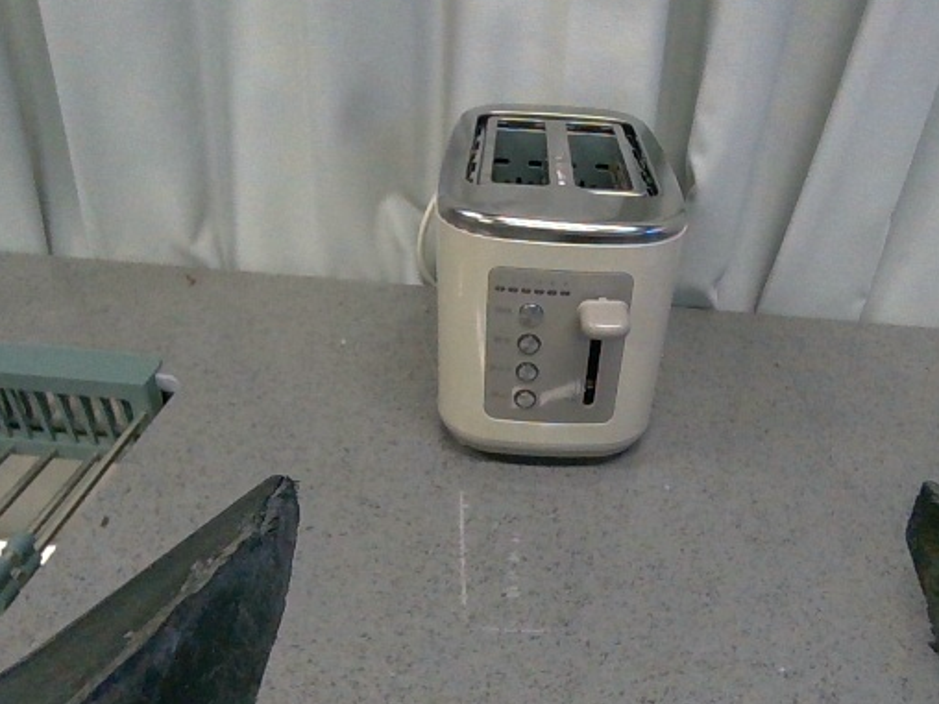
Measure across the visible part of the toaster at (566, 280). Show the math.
True size ≈ 14.1 cm
Opposite edges: (439, 280), (673, 280)
Size in the image = 673 - 439 = 234 px
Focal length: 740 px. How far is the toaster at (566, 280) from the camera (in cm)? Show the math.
Depth = focal length · true size / size in the image = 740 · 14.1 / 234 = 44.6 cm
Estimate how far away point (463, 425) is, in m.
0.49
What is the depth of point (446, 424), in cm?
51.0
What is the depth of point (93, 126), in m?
0.66
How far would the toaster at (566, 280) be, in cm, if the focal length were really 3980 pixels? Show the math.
Depth = focal length · true size / size in the image = 3980 · 14.1 / 234 = 239.8 cm
